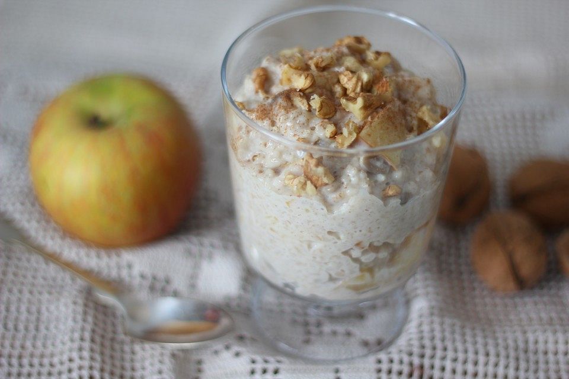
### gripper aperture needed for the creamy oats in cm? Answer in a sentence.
The span of the creamy oats from edge to edge is 7.5 cm.

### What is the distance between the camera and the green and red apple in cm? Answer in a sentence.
The green and red apple lies at roughly 40.6 cm from the camera.

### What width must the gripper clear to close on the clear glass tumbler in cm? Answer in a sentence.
A grasp on the clear glass tumbler requires a jaw opening of about 7.7 cm.

